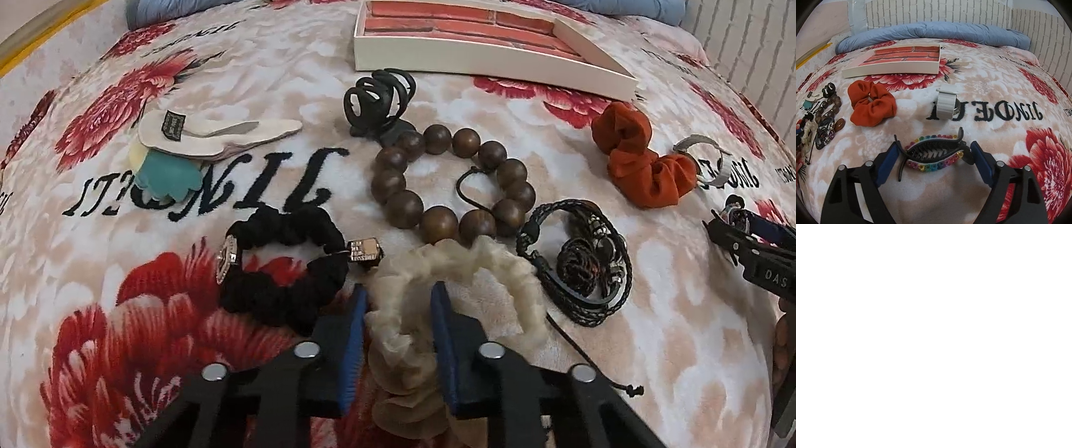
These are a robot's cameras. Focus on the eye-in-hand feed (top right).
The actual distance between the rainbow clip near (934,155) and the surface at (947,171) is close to 2.3 cm.
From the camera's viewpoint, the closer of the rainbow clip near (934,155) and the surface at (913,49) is the rainbow clip near (934,155).
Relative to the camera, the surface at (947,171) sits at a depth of 10.0 cm.
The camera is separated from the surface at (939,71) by 27.2 cm.
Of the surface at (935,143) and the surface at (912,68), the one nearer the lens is the surface at (935,143).
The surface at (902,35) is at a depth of 65.8 cm.
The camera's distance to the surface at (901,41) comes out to 63.0 cm.
